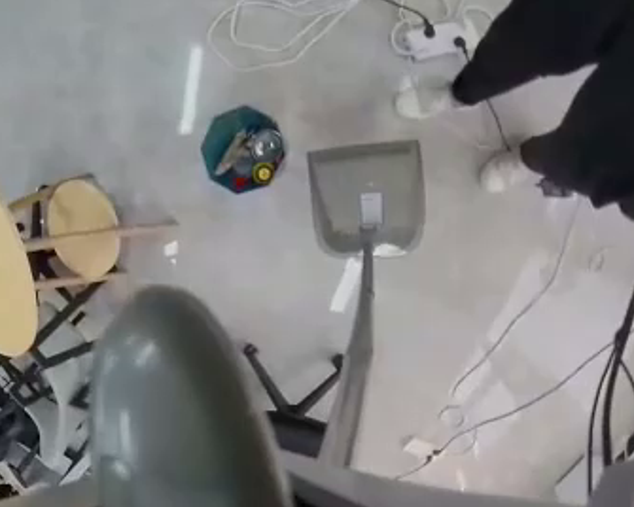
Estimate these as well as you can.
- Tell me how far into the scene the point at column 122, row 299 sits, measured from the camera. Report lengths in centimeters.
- The depth is 118.0 centimeters.
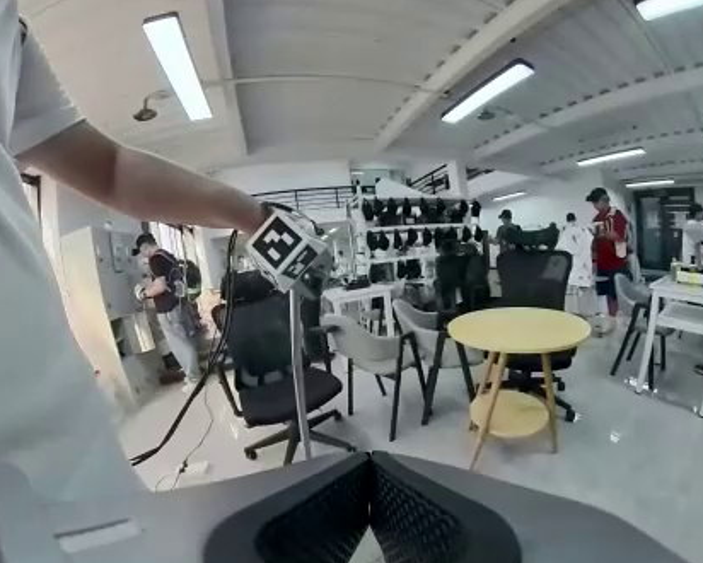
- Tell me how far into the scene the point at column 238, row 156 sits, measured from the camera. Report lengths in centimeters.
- The depth is 328.5 centimeters.
